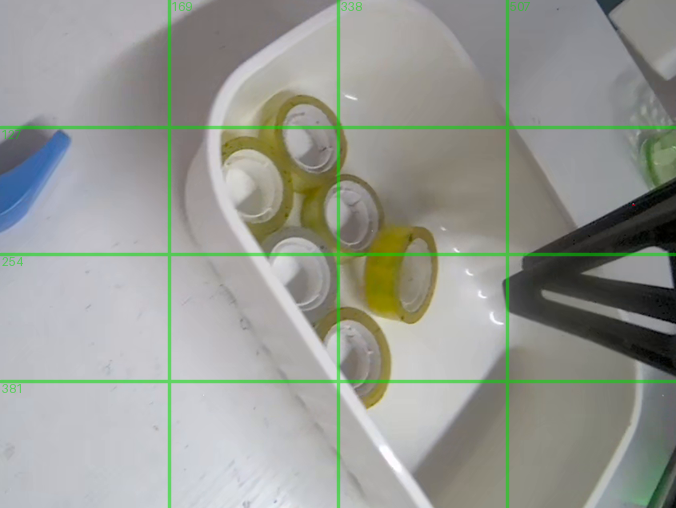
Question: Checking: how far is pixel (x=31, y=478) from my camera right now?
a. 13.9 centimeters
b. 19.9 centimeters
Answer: b

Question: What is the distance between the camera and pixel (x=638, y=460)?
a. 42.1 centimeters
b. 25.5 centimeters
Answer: a

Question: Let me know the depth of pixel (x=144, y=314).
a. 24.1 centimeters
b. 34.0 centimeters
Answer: a

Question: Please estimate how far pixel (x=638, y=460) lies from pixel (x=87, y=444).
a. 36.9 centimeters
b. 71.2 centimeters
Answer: a

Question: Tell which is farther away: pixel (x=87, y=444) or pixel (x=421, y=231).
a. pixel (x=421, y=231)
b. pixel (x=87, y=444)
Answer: a

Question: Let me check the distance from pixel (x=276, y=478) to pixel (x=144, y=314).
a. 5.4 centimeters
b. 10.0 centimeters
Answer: b

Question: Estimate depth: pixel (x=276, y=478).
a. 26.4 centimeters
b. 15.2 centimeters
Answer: a

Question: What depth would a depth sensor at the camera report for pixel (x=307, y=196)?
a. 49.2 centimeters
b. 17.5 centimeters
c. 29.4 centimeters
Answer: c

